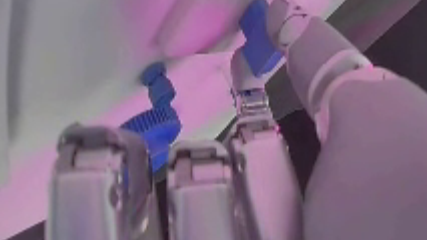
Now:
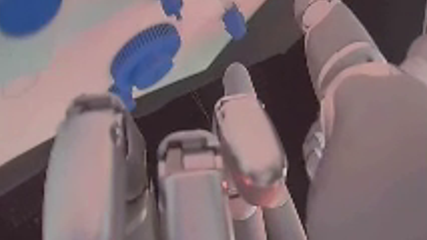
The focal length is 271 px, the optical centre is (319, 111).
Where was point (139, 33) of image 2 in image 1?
[131, 117]
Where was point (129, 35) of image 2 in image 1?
[118, 121]
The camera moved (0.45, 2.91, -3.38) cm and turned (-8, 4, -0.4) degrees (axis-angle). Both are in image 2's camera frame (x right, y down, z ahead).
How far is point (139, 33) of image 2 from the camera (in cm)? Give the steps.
Same point in image 1: (131, 117)
Lens distortion: too large to triangulate
Depth ≈ 17.0 cm
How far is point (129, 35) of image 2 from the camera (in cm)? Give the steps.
Same point in image 1: (118, 121)
Lens distortion: too large to triangulate
Depth ≈ 16.2 cm
